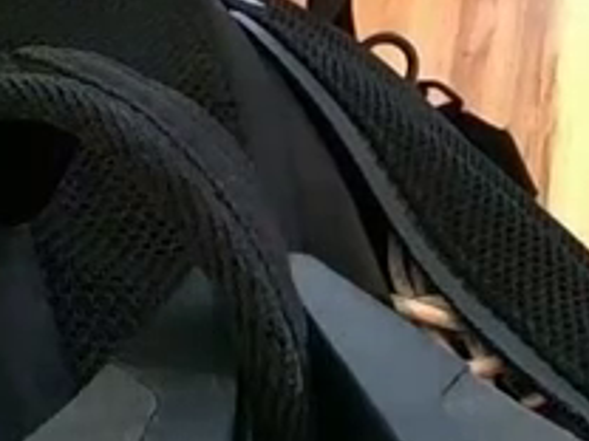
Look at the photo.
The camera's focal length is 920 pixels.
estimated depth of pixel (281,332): 8.1 cm.
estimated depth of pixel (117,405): 6.8 cm.
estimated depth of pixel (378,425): 6.9 cm.
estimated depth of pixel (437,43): 50.9 cm.
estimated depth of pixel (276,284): 8.2 cm.
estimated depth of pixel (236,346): 8.0 cm.
